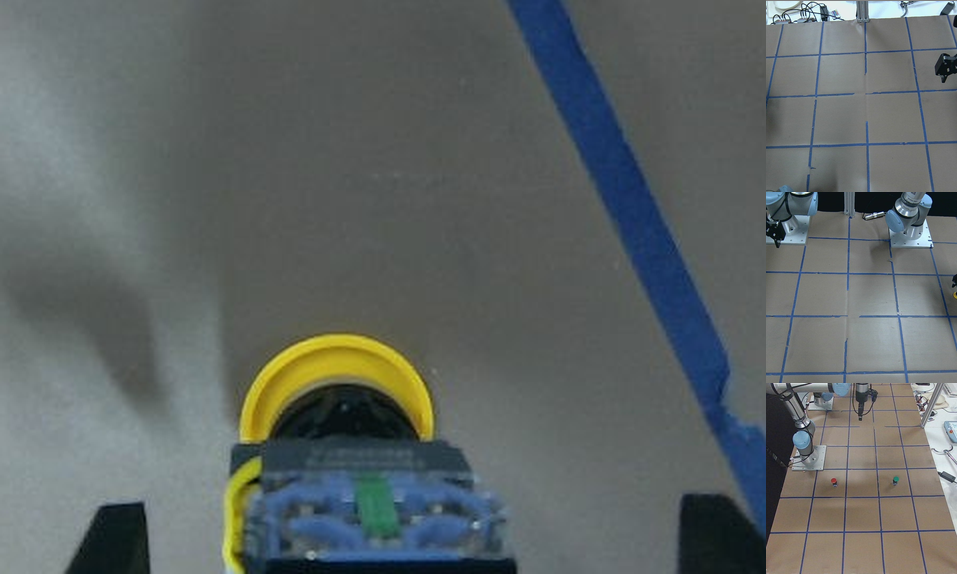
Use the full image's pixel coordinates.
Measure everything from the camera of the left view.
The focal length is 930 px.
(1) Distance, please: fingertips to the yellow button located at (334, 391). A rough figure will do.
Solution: 0.03 m
